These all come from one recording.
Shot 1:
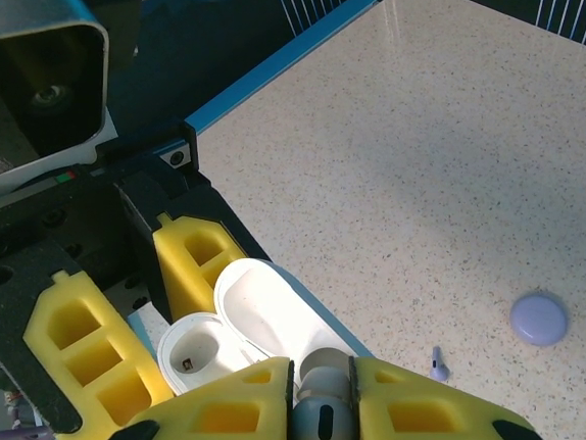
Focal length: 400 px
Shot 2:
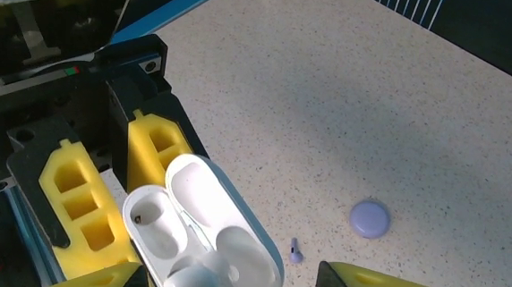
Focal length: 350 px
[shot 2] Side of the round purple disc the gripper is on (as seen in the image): left
